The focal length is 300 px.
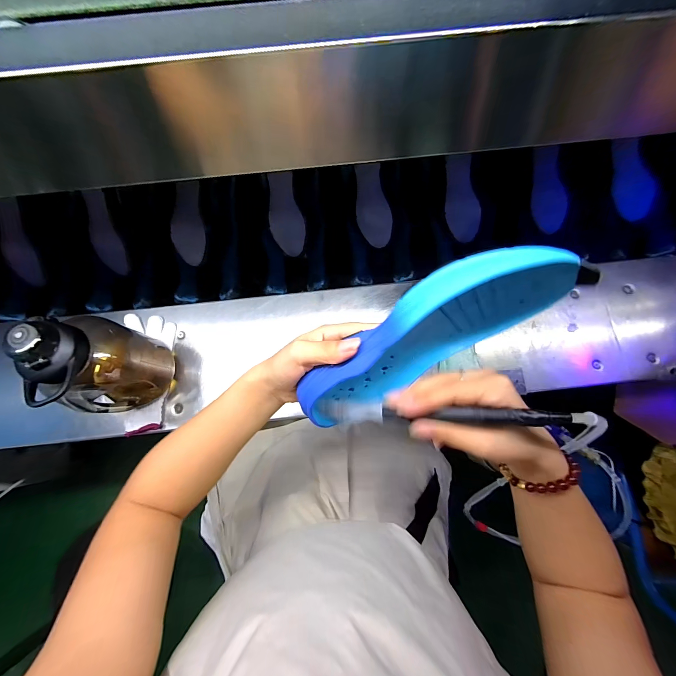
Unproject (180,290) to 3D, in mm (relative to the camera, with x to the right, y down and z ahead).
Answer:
(-333, -100, 631)

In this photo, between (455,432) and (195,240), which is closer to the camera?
(455,432)

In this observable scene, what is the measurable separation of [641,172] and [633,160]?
38mm

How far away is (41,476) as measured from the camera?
0.920 metres

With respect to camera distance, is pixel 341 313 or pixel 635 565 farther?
pixel 635 565

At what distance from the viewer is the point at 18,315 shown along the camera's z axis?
24.12 inches

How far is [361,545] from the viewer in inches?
10.60

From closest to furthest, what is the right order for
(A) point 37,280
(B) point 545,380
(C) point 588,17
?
(C) point 588,17
(B) point 545,380
(A) point 37,280

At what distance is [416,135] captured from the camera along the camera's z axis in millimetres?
579

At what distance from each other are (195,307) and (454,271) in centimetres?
50.3

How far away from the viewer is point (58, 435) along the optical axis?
0.508 metres

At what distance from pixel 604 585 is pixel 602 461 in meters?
0.150

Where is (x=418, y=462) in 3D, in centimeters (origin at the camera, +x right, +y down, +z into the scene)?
(13.8, 21.3, 51.0)

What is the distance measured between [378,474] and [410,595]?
22.5 cm

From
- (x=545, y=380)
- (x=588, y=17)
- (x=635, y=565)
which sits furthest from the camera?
(x=635, y=565)

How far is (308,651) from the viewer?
16.5cm

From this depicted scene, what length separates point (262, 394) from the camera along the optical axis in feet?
0.943

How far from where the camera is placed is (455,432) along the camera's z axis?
0.226 meters

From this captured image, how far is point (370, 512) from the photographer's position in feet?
1.262

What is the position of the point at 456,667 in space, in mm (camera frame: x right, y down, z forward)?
(71, 198, 179)

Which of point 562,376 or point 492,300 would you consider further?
point 562,376

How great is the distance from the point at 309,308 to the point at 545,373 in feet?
1.497

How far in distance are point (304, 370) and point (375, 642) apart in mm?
179
